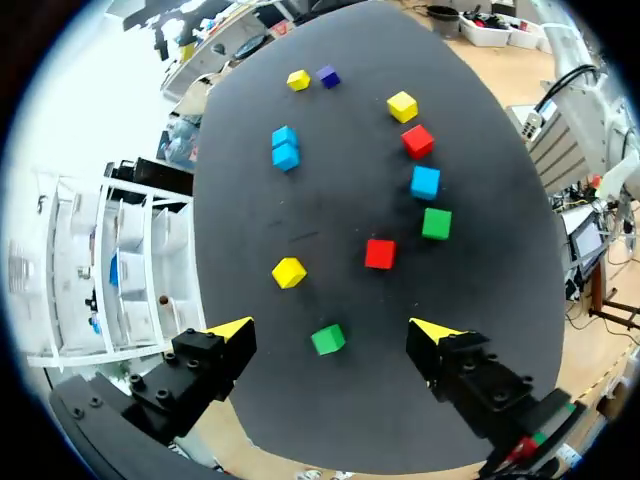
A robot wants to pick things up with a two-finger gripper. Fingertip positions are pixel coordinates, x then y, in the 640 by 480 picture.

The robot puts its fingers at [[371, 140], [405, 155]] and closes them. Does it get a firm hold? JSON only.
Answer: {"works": false, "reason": "finger_hits_object"}

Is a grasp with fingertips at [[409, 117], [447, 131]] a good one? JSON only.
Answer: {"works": false, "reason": "misses"}

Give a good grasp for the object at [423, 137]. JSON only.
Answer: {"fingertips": [[402, 156], [433, 137]]}

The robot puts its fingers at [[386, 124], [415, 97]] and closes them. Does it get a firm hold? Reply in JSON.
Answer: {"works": true}

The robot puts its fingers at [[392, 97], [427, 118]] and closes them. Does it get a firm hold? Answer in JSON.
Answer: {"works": true}

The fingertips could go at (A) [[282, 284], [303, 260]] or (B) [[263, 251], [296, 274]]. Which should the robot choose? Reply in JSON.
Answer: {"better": "A", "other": "finger_hits_object"}

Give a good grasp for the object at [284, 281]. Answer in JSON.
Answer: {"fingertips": [[274, 264], [311, 287]]}

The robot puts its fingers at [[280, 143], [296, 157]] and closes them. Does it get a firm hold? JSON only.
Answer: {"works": false, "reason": "too_narrow"}

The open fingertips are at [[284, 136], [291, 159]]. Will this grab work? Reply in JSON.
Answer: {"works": false, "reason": "finger_hits_object"}

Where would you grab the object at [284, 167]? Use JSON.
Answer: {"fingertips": [[271, 156], [305, 136]]}

